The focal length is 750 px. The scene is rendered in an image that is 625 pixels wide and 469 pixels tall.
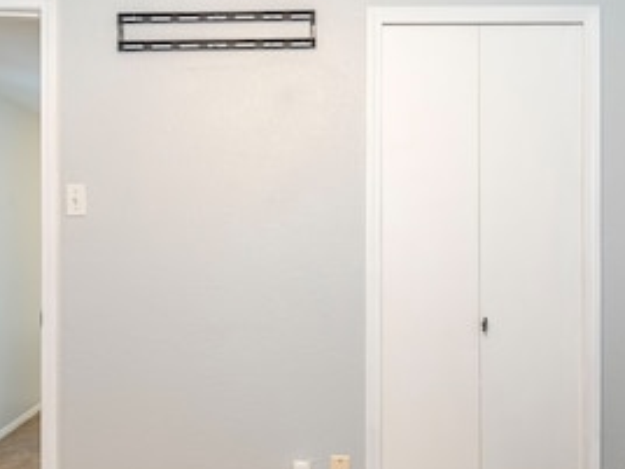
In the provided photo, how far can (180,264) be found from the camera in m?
2.66

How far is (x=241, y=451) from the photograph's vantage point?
8.70ft

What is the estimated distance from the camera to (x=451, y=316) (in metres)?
2.75

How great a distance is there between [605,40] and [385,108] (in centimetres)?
82

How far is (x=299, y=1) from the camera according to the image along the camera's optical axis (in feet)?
8.93

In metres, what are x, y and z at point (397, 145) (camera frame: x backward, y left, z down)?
(-2.75, -0.30, -0.31)

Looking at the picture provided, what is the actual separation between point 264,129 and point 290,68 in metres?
0.23

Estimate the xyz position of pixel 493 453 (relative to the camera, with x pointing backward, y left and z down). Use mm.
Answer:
(-2749, -647, 799)

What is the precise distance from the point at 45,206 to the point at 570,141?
1.90 meters

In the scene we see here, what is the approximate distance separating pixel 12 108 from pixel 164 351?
2.87 m

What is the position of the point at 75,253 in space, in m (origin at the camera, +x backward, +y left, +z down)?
(-2.61, 0.85, 0.07)

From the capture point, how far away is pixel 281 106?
2705 millimetres

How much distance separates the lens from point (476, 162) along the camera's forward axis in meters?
2.77

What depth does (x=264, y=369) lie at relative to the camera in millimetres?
2672

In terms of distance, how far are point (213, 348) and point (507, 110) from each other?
136 centimetres

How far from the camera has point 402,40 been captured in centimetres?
276

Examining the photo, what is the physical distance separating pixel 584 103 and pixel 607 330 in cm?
82

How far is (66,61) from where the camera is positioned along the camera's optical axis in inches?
104
